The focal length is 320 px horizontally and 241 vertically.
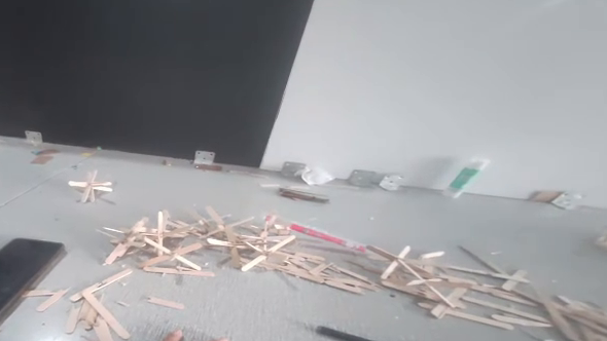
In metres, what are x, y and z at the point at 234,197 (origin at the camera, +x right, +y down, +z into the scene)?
(-0.123, 0.061, 0.640)

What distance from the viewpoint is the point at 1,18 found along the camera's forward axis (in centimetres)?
71.6

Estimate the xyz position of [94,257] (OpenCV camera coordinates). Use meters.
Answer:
(-0.257, 0.136, 0.347)

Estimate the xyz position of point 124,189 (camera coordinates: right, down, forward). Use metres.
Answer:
(-0.329, 0.030, 0.577)

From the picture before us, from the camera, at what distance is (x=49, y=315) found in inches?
9.15

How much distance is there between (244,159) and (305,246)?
16.09 inches

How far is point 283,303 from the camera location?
1.188 feet

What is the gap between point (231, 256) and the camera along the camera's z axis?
424mm

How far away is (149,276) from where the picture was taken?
340mm

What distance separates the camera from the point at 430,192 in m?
0.89

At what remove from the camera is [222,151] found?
828 millimetres

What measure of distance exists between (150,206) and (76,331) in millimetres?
339

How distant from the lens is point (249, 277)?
39.3 centimetres

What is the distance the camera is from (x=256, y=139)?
0.82 metres
